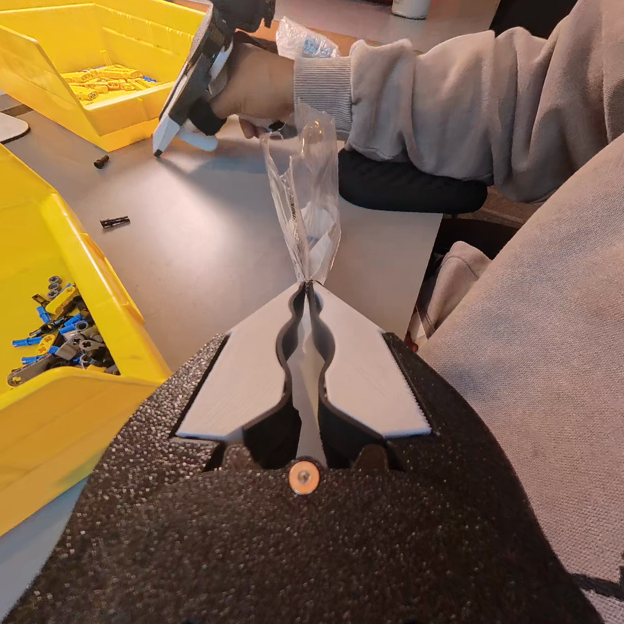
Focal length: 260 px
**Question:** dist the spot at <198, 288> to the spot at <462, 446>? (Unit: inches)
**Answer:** around 8.5 inches

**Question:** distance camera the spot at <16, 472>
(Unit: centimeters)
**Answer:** around 9.7 centimeters

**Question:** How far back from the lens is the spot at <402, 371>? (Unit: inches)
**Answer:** around 3.2 inches

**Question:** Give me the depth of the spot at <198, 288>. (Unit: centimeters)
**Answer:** around 22.3 centimeters

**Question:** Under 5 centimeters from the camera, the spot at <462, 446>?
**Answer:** no

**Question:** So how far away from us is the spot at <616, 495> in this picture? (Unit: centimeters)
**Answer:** around 8.9 centimeters

